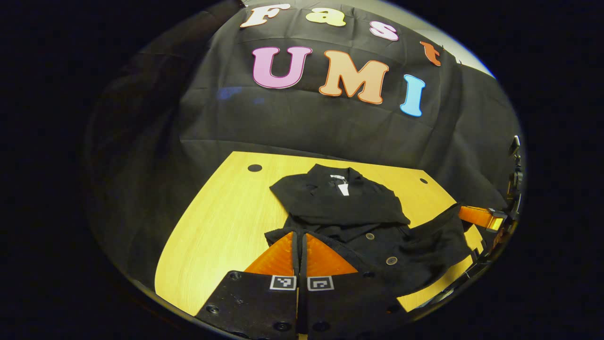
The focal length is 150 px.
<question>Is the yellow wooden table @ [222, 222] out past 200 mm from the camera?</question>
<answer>Yes</answer>
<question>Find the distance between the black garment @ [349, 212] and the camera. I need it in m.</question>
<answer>0.33 m</answer>
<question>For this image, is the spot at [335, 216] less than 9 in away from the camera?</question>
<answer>No</answer>
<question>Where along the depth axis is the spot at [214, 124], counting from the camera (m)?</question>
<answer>0.70 m</answer>
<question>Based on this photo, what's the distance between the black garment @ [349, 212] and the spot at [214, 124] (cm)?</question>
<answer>82 cm</answer>
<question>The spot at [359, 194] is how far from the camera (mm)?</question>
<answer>426 mm</answer>
